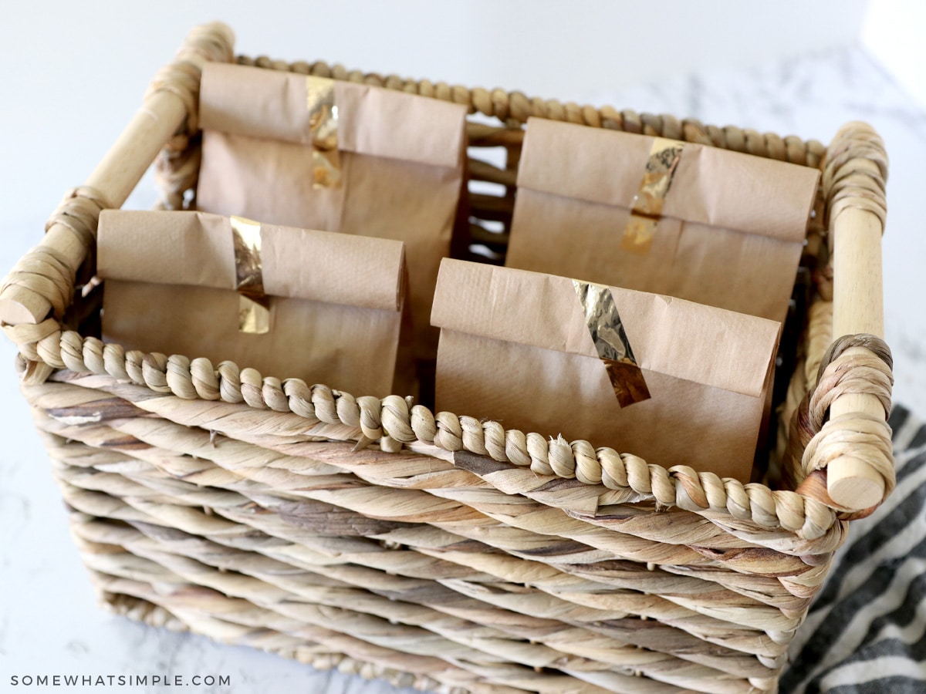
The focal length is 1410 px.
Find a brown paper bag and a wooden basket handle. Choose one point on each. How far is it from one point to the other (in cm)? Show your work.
Brown paper bag: at (605, 365), depth ≈ 52.6 cm
Wooden basket handle: at (857, 311), depth ≈ 52.9 cm
Offset in the image plane ≈ 9.7 cm
Depth offset = 52.9 − 52.6 = 0.3 cm
Distance = √(offset in the image plane² + depth offset²) = √(9.7² + 0.3²) = 9.7 cm
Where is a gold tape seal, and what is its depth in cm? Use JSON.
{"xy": [611, 342], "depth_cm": 52.0}
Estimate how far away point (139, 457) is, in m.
0.54
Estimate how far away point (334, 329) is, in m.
0.56
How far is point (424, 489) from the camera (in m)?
0.51
